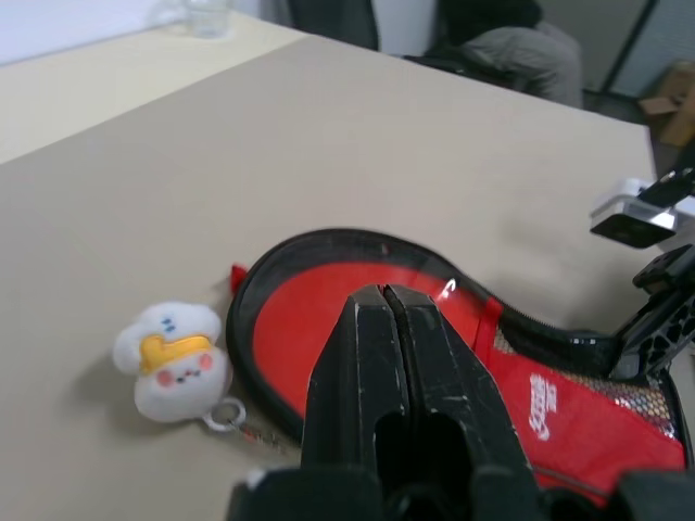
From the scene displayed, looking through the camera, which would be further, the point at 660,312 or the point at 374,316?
the point at 660,312

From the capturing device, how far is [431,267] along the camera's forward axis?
0.294m

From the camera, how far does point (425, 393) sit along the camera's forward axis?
0.198 ft

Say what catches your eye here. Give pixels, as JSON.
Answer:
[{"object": "person", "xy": [510, 43]}]

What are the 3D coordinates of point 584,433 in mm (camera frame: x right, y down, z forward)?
(121, 87, 216)

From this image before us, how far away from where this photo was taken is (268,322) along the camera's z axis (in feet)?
0.830

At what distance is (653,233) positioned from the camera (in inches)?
10.14

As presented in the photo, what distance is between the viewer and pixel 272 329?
9.85 inches

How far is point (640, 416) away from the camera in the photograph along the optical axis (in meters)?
0.236

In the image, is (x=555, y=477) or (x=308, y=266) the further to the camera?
(x=308, y=266)

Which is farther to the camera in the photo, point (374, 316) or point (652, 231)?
point (652, 231)

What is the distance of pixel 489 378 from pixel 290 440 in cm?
17.3

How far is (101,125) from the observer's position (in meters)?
0.428

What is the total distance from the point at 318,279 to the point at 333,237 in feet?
0.121

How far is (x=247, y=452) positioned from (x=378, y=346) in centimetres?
17.0

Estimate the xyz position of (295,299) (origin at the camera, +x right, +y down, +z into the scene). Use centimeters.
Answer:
(-3.2, 2.3, 27.0)

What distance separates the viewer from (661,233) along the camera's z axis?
0.833 ft

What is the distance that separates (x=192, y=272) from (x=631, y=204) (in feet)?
0.911
